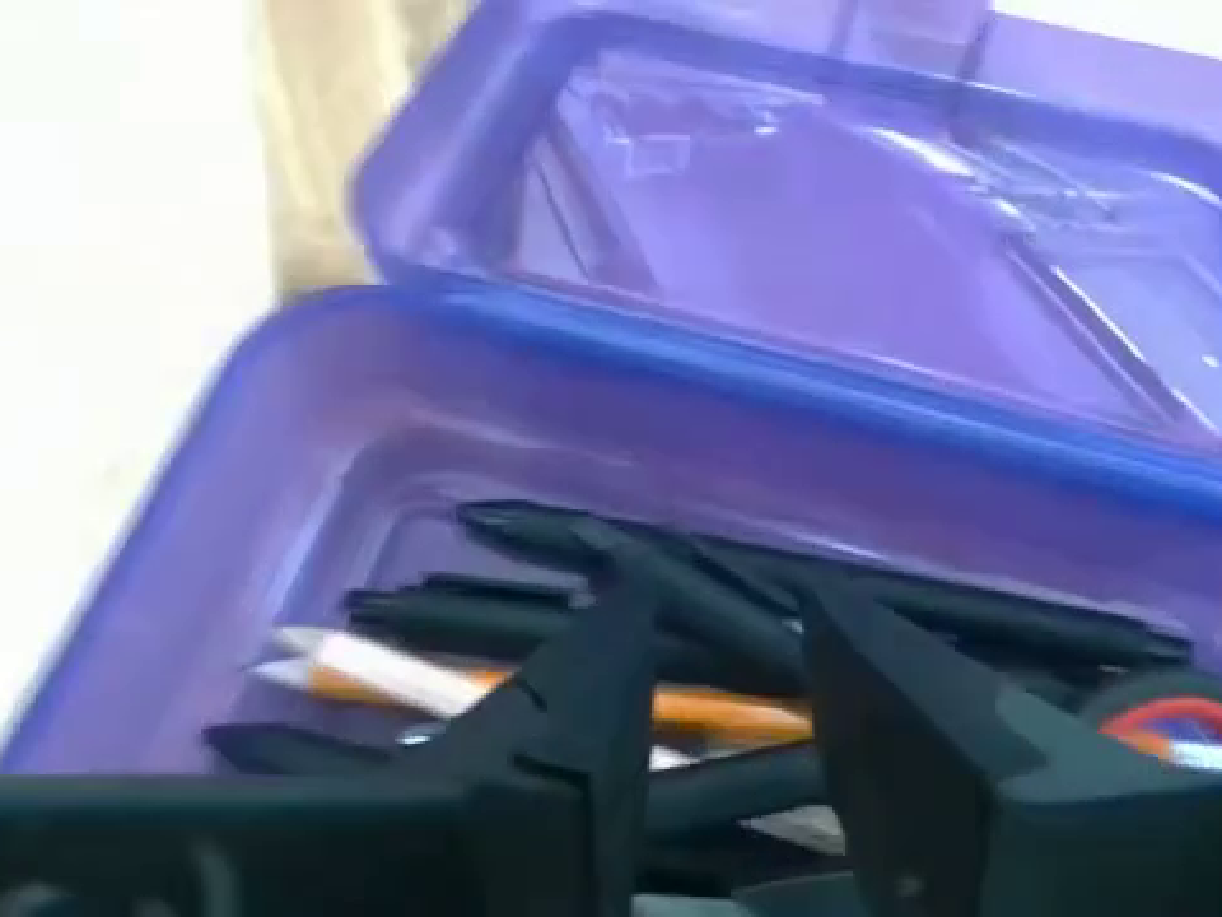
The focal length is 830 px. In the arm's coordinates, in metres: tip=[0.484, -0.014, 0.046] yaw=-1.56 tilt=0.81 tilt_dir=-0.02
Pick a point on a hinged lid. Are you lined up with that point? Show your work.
Hinged lid: at (905, 230)
Where the gripper would land if lowered vertically: (703, 670)
Error right in the image ≈ 0.056 m
Error up in the image ≈ 0.118 m
Image right, in the arm's axes = (cos(yaw), sin(yaw)) = (cos(-1.56), sin(-1.56)) = (0.011, -1.000)
Image up, in the arm's axes = (-sin(yaw), cos(yaw)) = (1.000, 0.011)
Move = error right * image right + error up * image up = 0.056 * (0.011, -1.000) + 0.118 * (1.000, 0.011) = (0.119, -0.055) m
New position = tip + move = (0.484, -0.014) + (0.119, -0.055) = (0.603, -0.069) m
Length of the move = sqrt(0.119^2 + (-0.055)^2) = 0.131 m
Lined up (within 0.02 m)? 0.131 >= 0.02, so no
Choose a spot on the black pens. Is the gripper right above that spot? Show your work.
Black pens: at (535, 531)
Where the gripper would land if lowered vertically: (703, 670)
Error right in the image ≈ -0.033 m
Error up in the image ≈ 0.030 m
Image right, in the arm's axes = (cos(yaw), sin(yaw)) = (cos(-1.56), sin(-1.56)) = (0.011, -1.000)
Image up, in the arm's axes = (-sin(yaw), cos(yaw)) = (1.000, 0.011)
Move = error right * image right + error up * image up = -0.033 * (0.011, -1.000) + 0.030 * (1.000, 0.011) = (0.030, 0.033) m
New position = tip + move = (0.484, -0.014) + (0.030, 0.033) = (0.514, 0.019) m
Length of the move = sqrt(0.030^2 + 0.033^2) = 0.045 m
Lined up (within 0.02 m)? 0.045 >= 0.02, so no
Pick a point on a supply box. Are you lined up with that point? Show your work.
Supply box: at (294, 459)
Where the gripper would land if lowered vertically: (703, 670)
Error right in the image ≈ -0.088 m
Error up in the image ≈ 0.049 m
Image right, in the arm's axes = (cos(yaw), sin(yaw)) = (cos(-1.56), sin(-1.56)) = (0.011, -1.000)
Image up, in the arm's axes = (-sin(yaw), cos(yaw)) = (1.000, 0.011)
Move = error right * image right + error up * image up = -0.088 * (0.011, -1.000) + 0.049 * (1.000, 0.011) = (0.048, 0.089) m
New position = tip + move = (0.484, -0.014) + (0.048, 0.089) = (0.532, 0.075) m
Length of the move = sqrt(0.048^2 + 0.089^2) = 0.101 m
Lined up (within 0.02 m)? 0.101 >= 0.02, so no
